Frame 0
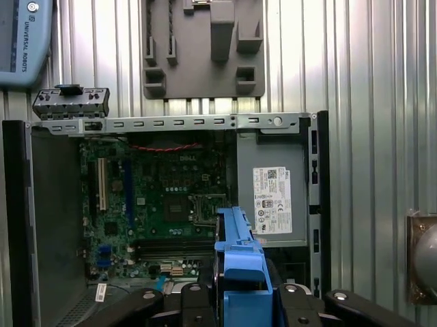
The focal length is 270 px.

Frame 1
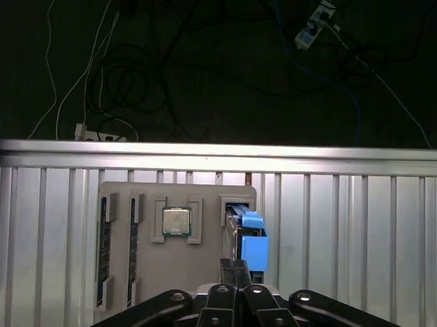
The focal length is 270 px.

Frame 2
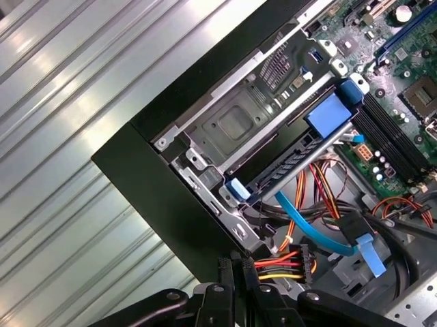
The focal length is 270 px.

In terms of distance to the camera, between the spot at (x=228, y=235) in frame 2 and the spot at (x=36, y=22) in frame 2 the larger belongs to the spot at (x=36, y=22) in frame 2.
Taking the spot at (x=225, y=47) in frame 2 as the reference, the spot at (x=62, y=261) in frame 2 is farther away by 18 centimetres.
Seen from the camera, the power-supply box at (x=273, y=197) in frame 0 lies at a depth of 31 centimetres.
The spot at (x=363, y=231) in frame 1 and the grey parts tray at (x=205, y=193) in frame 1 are 22 centimetres apart.
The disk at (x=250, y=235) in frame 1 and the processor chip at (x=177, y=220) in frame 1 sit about 16 centimetres from each other.
